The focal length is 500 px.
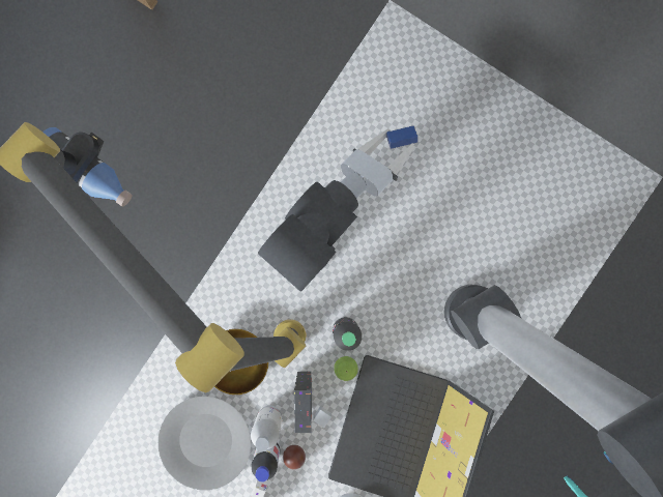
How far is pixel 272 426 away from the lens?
112.2 centimetres

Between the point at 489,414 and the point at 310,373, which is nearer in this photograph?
the point at 489,414

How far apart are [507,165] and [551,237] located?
21.2 cm

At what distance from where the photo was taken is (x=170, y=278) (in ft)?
6.89

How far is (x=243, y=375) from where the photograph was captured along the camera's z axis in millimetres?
1239

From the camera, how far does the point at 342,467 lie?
4.061 feet

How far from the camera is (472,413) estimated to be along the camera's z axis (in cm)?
111.1

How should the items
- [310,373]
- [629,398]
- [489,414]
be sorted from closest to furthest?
[629,398]
[489,414]
[310,373]

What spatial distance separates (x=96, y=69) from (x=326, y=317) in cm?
162.5

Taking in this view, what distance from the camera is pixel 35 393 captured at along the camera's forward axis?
2.08 metres

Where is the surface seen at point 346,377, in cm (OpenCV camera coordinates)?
(3.5, 31.2, 120.1)

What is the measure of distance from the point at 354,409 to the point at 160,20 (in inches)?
71.95

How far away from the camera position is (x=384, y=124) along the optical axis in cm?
126.2

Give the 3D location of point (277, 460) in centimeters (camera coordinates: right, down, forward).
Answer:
(-13.0, 50.1, 116.5)

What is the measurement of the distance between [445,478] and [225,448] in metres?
0.54

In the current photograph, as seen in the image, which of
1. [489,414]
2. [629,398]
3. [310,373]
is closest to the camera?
[629,398]

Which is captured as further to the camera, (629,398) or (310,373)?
(310,373)

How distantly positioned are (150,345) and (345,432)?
46.48 inches

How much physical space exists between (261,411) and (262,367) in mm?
108

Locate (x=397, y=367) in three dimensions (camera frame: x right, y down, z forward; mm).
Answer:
(162, 296, 1244)

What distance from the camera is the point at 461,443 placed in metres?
1.12

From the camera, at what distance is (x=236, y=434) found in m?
1.23
